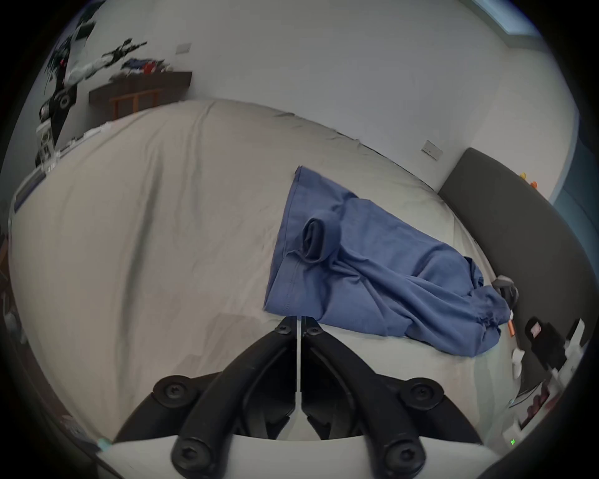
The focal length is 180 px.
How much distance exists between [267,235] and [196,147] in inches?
11.86

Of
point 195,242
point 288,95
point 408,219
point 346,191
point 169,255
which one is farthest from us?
point 288,95

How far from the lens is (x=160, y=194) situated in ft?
0.66

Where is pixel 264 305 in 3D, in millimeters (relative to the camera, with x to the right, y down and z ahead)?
(-34, 61, 159)

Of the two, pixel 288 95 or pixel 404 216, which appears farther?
pixel 288 95

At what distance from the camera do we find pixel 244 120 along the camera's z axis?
0.60 metres

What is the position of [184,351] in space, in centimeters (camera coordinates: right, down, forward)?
(-9.2, 8.9, 10.5)

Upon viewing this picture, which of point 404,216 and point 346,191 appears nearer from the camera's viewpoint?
point 346,191

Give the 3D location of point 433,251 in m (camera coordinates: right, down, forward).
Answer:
(0.301, 0.025, 0.326)

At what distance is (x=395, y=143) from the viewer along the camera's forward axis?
1.03 meters

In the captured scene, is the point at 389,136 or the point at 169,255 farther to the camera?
the point at 389,136

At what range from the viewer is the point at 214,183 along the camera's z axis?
0.841 feet

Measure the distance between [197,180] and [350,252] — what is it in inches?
10.14

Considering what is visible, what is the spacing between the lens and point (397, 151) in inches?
41.70

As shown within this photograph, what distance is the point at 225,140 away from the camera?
1.283 feet

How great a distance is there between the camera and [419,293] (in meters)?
0.20

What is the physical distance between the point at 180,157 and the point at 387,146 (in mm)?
1267

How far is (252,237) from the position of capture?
210mm

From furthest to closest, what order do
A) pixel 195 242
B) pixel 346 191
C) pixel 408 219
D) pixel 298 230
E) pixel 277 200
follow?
1. pixel 408 219
2. pixel 346 191
3. pixel 277 200
4. pixel 298 230
5. pixel 195 242

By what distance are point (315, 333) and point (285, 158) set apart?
415 mm

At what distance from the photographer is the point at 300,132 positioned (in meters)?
0.70

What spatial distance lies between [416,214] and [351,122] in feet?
2.93

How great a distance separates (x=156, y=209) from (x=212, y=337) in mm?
180
